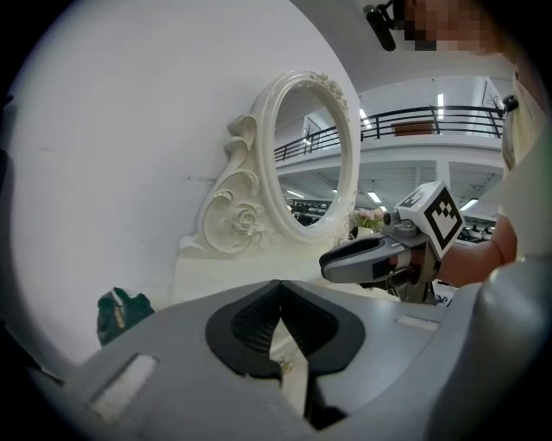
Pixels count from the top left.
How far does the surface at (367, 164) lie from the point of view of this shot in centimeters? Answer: 233.9 centimeters
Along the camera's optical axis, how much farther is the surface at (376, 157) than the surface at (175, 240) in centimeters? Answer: 187.4 centimeters
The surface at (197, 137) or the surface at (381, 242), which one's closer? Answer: The surface at (381, 242)
